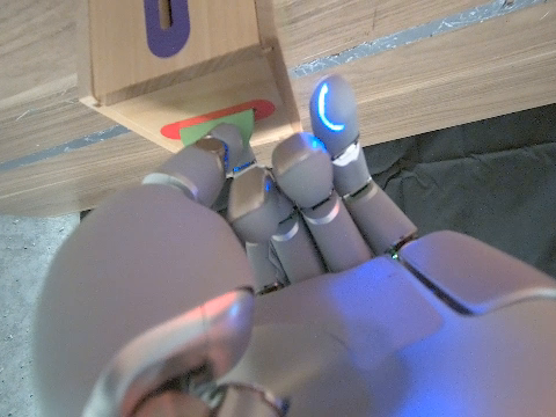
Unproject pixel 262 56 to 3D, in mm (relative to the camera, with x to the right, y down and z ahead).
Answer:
(-6, -57, 106)

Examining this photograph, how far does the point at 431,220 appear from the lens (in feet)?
1.566

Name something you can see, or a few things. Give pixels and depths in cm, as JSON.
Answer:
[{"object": "green coin", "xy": [244, 119], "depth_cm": 13.7}]

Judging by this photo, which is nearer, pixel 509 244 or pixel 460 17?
pixel 460 17

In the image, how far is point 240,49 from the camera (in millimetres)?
101

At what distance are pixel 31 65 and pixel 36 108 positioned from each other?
0.202ft

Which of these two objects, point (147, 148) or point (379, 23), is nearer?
point (379, 23)

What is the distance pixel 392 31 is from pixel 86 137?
13.60 inches

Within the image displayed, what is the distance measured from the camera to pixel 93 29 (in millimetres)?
113

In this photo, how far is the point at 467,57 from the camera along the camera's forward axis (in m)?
0.282

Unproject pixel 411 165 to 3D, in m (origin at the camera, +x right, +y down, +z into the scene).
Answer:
(0.252, -0.075, 0.490)

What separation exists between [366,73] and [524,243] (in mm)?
422

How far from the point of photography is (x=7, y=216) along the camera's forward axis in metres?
0.574

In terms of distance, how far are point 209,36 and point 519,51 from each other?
14.02 inches

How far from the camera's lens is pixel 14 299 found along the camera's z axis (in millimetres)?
566

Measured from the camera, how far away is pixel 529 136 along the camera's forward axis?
454 mm

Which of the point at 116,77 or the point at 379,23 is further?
the point at 379,23

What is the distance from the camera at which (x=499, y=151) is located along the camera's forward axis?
463 mm
